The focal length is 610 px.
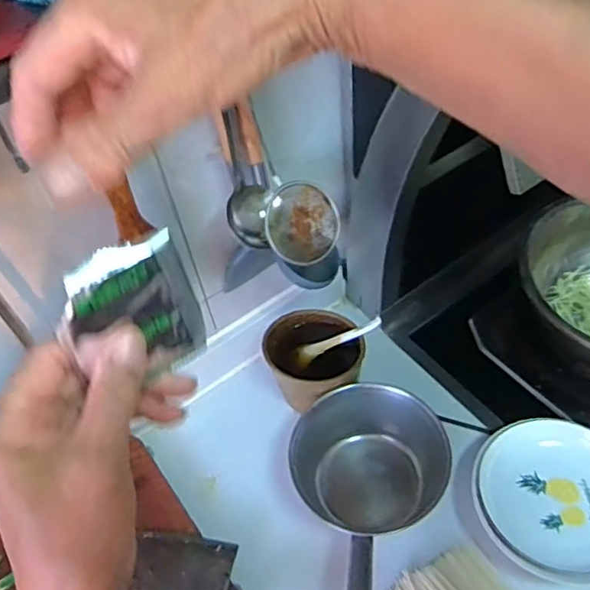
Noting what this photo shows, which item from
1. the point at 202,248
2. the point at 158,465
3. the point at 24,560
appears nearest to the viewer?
the point at 24,560

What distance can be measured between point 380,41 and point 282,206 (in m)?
0.43

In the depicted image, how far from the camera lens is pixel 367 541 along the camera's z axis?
2.056 ft

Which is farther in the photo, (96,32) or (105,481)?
(105,481)

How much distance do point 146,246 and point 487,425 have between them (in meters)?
0.63

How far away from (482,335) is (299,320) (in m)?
0.27

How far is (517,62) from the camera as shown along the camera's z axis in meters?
0.22

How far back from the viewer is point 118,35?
230 mm

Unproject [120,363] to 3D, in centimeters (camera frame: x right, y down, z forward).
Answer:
(-8.1, 3.2, 28.4)

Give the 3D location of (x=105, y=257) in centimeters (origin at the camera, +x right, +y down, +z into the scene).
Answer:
(-8.5, -1.7, 27.5)

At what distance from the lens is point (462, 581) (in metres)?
0.66

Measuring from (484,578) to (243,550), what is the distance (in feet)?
0.91

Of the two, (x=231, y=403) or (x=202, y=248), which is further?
(x=231, y=403)

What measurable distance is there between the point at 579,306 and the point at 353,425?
1.152ft

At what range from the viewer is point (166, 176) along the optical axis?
62.1cm

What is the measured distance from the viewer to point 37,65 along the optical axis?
0.25 m

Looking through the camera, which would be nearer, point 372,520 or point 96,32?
point 96,32

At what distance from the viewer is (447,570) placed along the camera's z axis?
66.5 cm

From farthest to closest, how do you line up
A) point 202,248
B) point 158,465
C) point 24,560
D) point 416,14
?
point 158,465 → point 202,248 → point 24,560 → point 416,14

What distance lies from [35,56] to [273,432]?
646 millimetres

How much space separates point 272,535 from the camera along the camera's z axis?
2.397ft

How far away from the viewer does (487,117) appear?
0.809 feet

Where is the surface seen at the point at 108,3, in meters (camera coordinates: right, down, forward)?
(-0.067, -0.105, 0.225)
